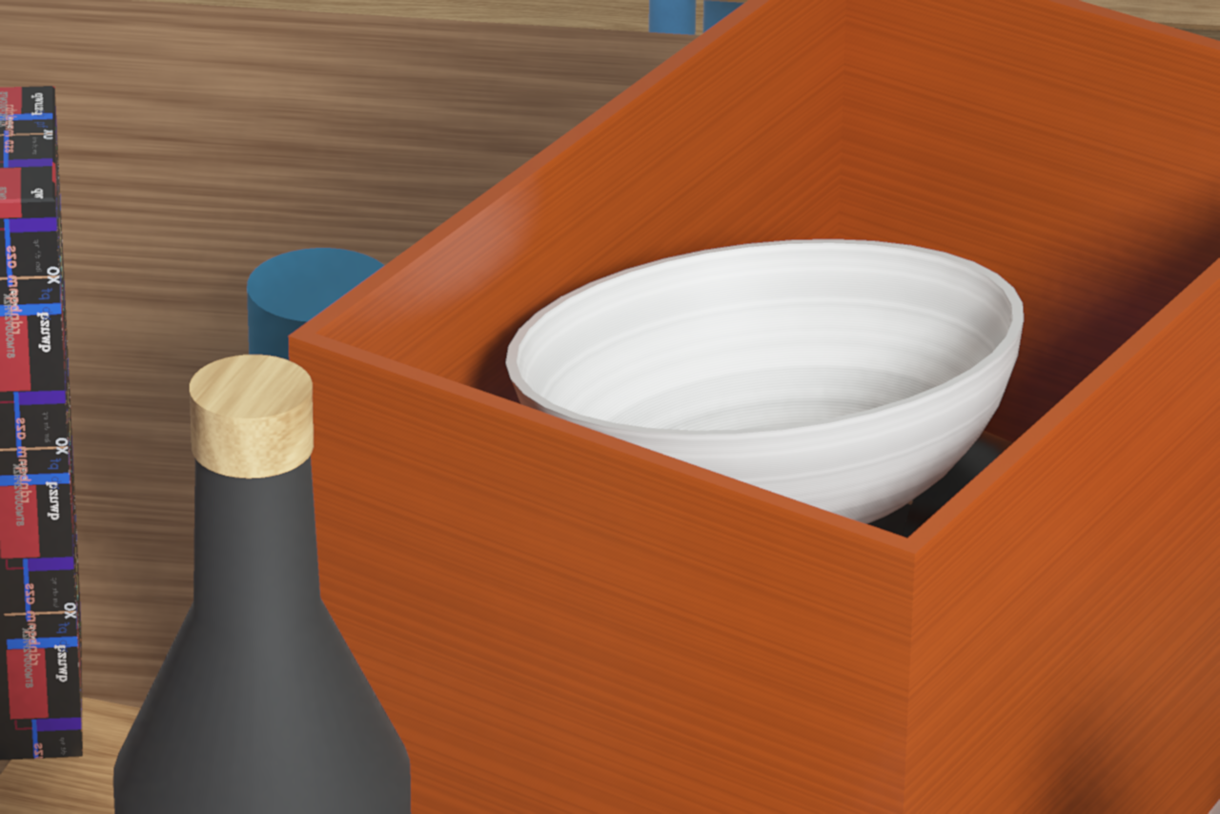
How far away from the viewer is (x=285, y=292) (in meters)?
1.90

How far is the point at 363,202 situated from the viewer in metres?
2.04

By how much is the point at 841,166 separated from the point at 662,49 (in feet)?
1.24

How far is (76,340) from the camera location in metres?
1.95

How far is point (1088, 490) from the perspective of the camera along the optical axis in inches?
59.91

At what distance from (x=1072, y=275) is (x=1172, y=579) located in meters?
0.18

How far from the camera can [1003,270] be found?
1760mm

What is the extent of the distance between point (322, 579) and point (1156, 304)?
0.32m

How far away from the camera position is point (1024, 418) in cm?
178.2

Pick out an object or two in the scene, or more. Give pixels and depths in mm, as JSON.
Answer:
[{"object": "bowl", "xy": [784, 364], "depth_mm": 1636}]

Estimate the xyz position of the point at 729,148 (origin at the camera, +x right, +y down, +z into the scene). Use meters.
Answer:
(0.037, -0.080, 1.707)

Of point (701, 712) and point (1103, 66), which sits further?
point (1103, 66)

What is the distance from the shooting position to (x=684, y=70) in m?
1.67

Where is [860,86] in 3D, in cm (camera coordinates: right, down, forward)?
(8.0, -10.2, 175.8)

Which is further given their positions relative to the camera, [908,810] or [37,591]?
[37,591]

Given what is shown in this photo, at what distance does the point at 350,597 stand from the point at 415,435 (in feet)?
0.22

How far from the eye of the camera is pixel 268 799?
1.37 m

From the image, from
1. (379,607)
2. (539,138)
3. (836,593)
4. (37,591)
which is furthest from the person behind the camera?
(539,138)
